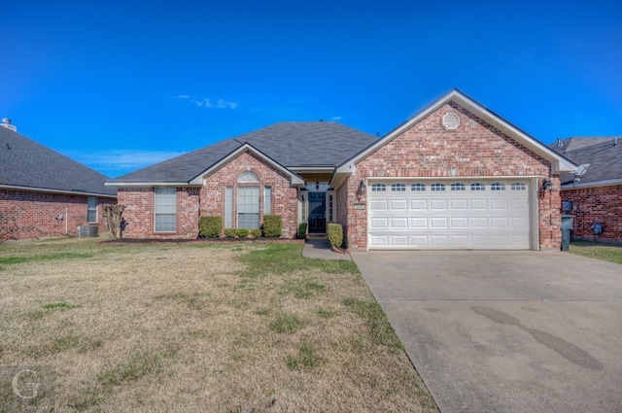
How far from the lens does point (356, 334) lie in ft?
12.1

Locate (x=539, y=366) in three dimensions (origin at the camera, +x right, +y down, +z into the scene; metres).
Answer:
(2.37, 1.66, 2.99)

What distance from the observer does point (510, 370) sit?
115 inches

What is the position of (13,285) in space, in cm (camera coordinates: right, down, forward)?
(-628, 166, 607)

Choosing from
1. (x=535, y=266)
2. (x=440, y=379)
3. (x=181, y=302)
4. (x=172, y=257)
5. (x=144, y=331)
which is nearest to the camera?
(x=440, y=379)

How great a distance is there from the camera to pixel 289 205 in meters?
14.4

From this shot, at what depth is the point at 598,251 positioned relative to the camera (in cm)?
1067

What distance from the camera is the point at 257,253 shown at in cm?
1034

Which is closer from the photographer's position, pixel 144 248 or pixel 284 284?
pixel 284 284

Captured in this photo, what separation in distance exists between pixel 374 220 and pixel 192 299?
737 centimetres

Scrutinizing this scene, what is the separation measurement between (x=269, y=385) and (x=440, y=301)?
3540 millimetres

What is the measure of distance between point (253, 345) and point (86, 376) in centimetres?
162

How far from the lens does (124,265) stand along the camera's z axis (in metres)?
8.17

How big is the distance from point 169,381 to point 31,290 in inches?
203

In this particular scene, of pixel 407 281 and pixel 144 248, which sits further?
pixel 144 248

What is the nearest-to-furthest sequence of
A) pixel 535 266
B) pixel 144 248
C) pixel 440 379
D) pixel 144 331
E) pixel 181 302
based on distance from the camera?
1. pixel 440 379
2. pixel 144 331
3. pixel 181 302
4. pixel 535 266
5. pixel 144 248

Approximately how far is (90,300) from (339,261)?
5.88 meters

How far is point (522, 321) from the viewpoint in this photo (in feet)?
13.7

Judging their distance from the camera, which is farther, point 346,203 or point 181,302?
point 346,203

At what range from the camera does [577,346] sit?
134 inches

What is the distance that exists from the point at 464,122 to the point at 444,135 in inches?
32.0

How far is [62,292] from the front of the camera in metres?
5.51

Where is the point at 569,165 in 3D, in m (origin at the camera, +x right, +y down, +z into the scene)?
(8.90, -1.41, 9.93)
